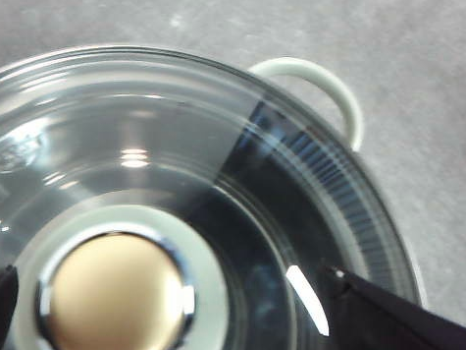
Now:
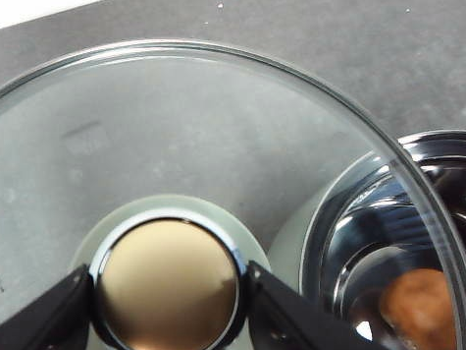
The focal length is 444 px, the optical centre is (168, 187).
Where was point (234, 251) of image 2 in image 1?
moved
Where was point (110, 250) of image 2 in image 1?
moved
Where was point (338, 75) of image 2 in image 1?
[11, 26]
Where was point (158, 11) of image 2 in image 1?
out of view
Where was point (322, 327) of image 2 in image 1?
on the gripper
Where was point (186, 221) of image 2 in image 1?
moved
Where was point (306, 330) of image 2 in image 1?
on the gripper
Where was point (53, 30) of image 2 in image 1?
out of view
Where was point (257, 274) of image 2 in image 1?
on the gripper
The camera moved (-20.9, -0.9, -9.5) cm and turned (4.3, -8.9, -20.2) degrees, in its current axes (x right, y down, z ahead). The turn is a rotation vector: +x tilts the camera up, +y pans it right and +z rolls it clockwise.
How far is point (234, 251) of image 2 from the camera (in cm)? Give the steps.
Same point in image 1: it moved, so can't triangulate
Depth by eye ≈ 11.6 cm
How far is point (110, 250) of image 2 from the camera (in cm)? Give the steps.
Same point in image 1: it moved, so can't triangulate
Depth by eye ≈ 11.6 cm
